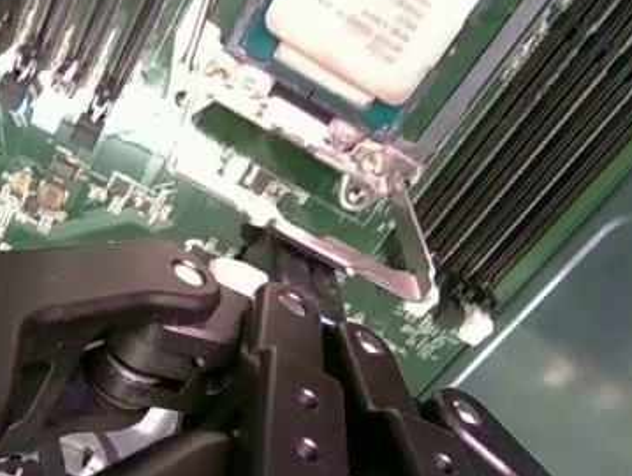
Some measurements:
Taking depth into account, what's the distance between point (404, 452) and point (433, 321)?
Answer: 14.0cm
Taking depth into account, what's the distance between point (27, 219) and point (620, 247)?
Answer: 17.2cm
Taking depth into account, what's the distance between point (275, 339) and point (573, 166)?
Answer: 13.1cm
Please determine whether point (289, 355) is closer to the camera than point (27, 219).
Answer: yes
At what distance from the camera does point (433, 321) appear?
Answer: 23.4cm
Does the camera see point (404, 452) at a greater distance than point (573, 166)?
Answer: no
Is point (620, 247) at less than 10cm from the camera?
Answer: no
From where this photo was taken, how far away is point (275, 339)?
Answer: 11.1cm
